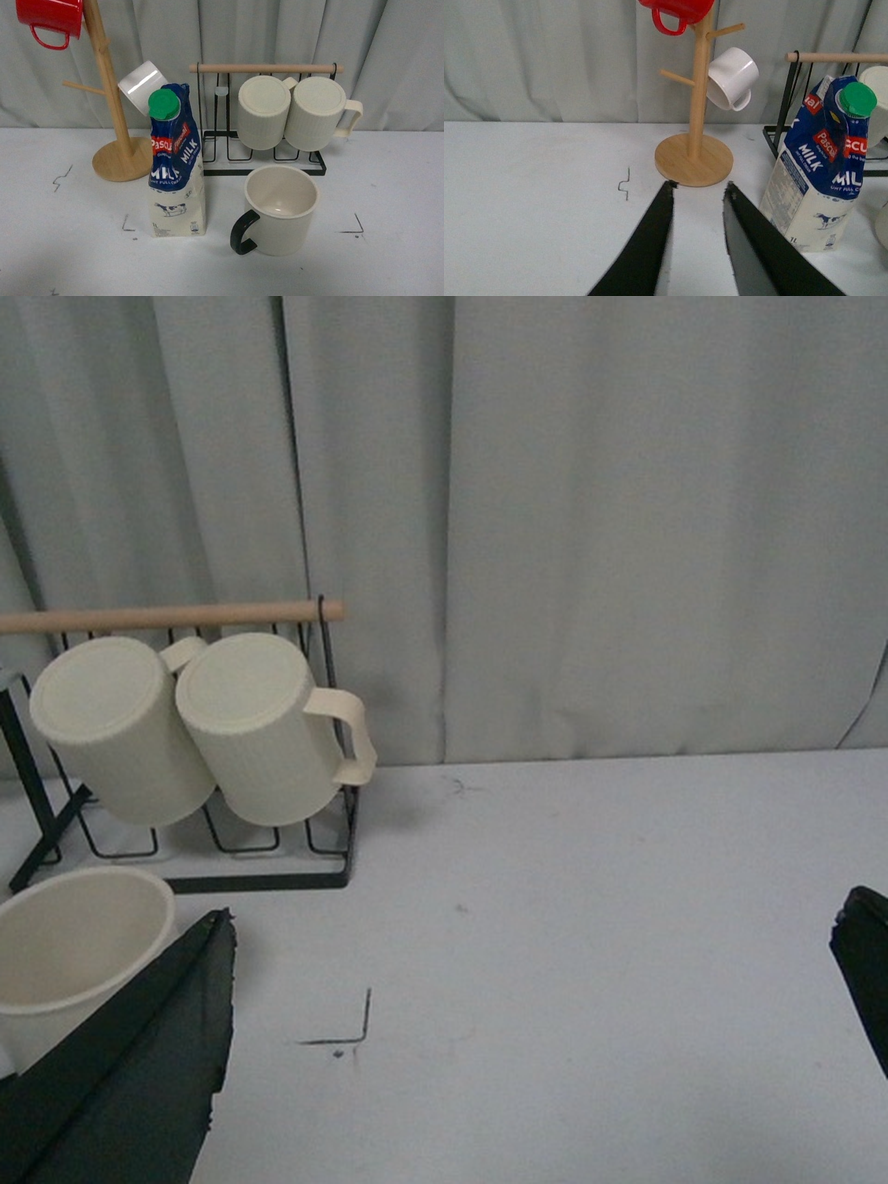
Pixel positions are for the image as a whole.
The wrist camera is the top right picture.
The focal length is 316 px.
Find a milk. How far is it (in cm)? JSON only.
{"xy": [821, 168], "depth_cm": 31.8}
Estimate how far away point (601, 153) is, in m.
0.53
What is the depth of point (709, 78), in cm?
44.2
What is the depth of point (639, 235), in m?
0.07
